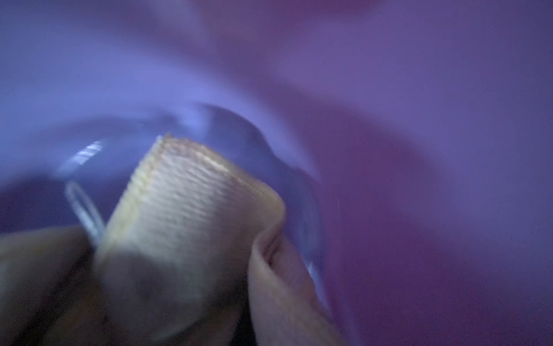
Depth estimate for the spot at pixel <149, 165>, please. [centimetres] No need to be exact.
Somewhere near 7 cm.

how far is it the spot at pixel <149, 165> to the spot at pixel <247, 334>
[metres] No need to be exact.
Just about 0.06 m.

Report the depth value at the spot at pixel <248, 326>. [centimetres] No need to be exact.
Maybe 7 cm.

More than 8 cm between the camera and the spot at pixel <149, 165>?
nope

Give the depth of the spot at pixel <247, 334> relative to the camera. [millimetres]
Approximately 67 mm.

